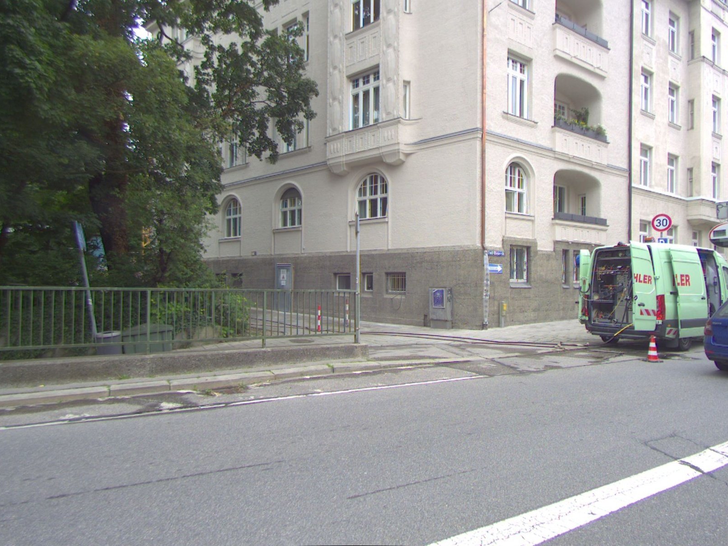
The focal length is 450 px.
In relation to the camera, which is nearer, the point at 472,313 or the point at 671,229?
the point at 472,313

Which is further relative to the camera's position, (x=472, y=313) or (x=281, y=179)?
(x=281, y=179)

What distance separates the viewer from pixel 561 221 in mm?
18224

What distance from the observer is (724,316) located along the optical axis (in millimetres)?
7471

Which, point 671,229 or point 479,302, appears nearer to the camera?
point 479,302

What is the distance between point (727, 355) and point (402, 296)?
1093cm

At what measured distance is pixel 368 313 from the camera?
18.3m

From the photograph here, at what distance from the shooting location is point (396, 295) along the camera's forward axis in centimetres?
1749

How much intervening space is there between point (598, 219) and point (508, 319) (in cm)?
698

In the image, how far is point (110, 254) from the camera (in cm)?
1419

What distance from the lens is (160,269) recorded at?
1265cm

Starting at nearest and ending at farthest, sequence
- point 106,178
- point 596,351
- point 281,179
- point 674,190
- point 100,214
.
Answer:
point 596,351, point 106,178, point 100,214, point 281,179, point 674,190

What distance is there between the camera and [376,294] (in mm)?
18086

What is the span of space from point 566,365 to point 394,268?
9836mm

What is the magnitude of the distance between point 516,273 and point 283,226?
35.7 ft

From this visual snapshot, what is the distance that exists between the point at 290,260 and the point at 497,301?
32.3 feet

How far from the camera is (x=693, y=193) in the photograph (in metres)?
24.2

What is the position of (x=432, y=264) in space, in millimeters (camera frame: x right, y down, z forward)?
(2489, -296, 16488)

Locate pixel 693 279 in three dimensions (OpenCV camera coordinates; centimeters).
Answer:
(831, 16, 1144)

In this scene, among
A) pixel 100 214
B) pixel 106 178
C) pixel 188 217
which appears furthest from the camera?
pixel 100 214

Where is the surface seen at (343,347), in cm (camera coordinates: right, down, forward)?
(-38, 136, 850)

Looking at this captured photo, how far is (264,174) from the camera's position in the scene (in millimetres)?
22730

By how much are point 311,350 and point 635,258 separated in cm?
782
